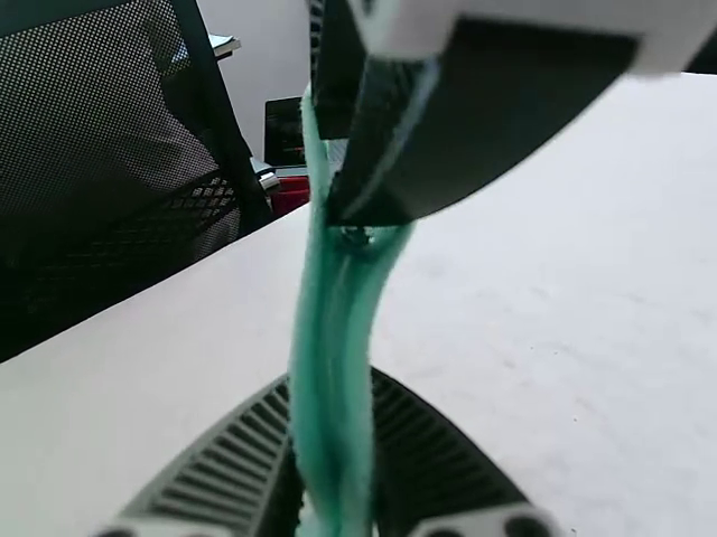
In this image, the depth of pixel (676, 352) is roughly 295 millimeters.
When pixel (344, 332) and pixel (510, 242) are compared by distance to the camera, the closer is pixel (344, 332).
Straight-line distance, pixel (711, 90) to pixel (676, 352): 412 millimeters.
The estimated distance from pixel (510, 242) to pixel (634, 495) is 223 millimeters.
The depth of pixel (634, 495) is 237 millimeters.
